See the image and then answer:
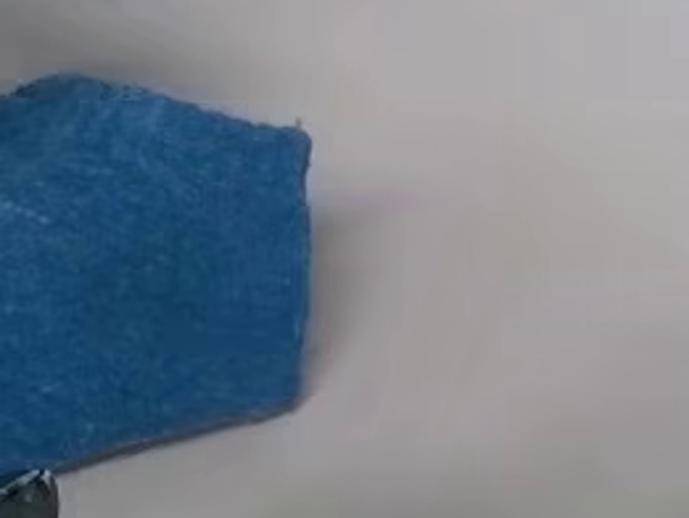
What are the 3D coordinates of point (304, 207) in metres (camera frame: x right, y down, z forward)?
(-0.007, -0.009, 0.188)

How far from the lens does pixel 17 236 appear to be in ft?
0.552

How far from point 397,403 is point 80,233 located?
0.065m

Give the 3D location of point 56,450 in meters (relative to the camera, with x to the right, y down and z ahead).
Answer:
(-0.049, 0.033, 0.174)

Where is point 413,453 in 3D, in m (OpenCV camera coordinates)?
(0.012, 0.035, 0.185)

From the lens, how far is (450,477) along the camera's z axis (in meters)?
0.181

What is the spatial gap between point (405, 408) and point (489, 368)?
0.066ft

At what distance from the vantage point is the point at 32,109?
0.188m

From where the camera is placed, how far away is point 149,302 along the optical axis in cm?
17.7

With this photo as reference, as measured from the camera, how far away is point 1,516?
8.5 centimetres

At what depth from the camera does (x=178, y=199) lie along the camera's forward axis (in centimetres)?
17.7

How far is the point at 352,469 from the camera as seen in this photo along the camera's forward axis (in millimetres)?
181

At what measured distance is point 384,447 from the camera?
0.185 meters

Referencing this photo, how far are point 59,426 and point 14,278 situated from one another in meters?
0.026

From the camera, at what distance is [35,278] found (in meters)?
0.169
